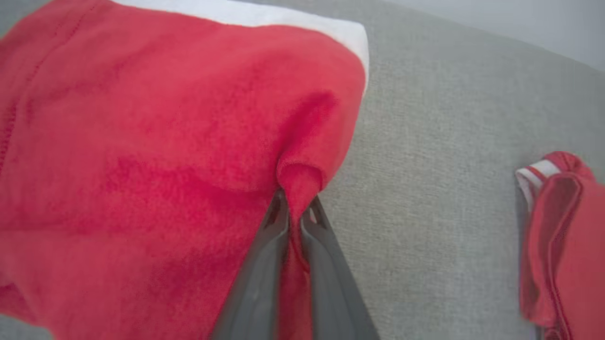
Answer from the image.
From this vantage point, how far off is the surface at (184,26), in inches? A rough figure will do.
Its depth is about 7 in.
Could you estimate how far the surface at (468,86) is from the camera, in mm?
The surface at (468,86) sits about 166 mm away.
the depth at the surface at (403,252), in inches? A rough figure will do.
The camera is 5 in from the surface at (403,252).
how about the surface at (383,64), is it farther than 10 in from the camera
No.
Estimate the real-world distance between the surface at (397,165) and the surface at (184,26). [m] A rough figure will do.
I'd say 0.18 m.
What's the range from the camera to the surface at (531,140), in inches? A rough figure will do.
It's about 6 in away.
